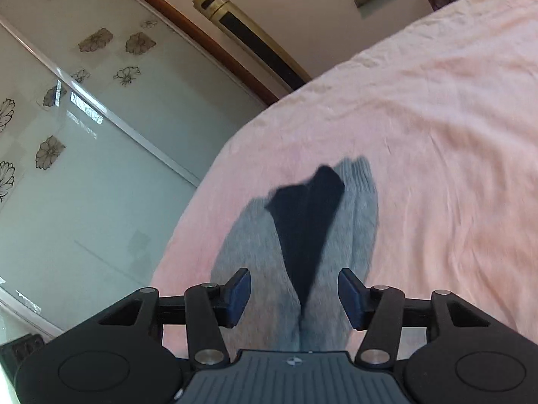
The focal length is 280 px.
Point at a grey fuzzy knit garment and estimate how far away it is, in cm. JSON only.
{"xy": [350, 239], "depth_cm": 22.3}
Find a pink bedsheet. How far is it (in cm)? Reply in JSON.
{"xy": [472, 114], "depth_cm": 21.1}
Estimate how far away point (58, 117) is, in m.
0.69
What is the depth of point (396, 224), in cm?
21.9
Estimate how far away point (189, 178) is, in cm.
103.0
